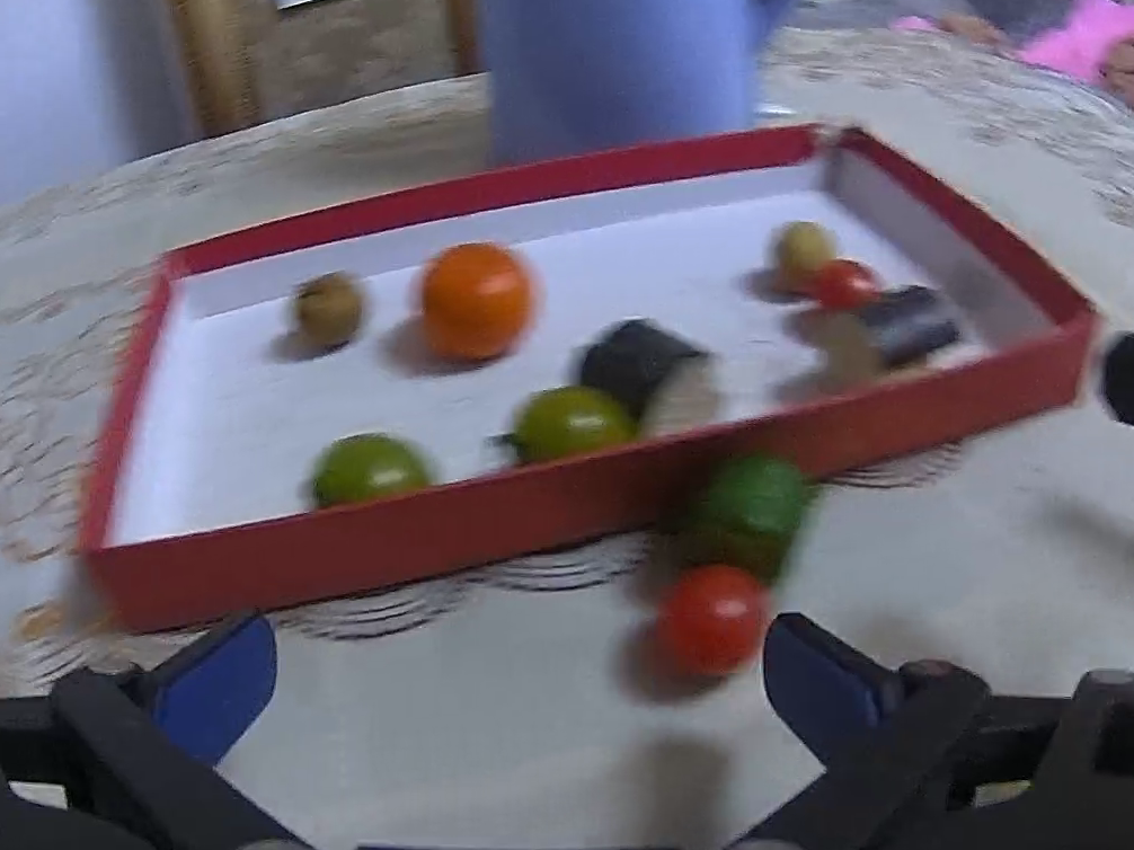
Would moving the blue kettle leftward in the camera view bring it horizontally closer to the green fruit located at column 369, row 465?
yes
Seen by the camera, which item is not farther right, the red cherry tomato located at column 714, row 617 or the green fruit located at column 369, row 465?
the green fruit
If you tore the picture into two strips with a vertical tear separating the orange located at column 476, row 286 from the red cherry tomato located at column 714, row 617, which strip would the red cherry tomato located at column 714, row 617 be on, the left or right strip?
right
